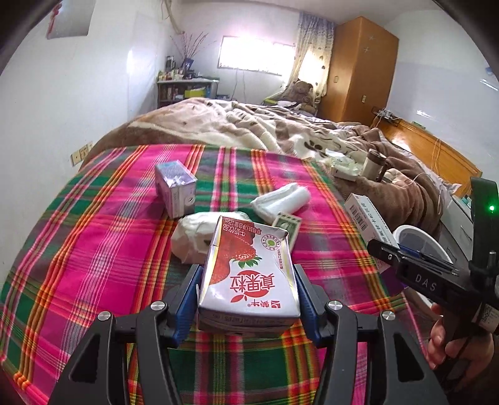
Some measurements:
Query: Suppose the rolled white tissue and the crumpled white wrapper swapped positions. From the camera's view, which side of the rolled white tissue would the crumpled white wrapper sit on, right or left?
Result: right
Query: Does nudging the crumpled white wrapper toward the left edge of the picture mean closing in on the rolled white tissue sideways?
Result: no
